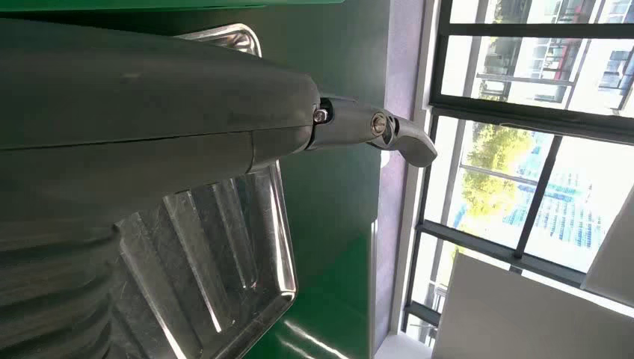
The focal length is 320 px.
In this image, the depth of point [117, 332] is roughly 25 centimetres.
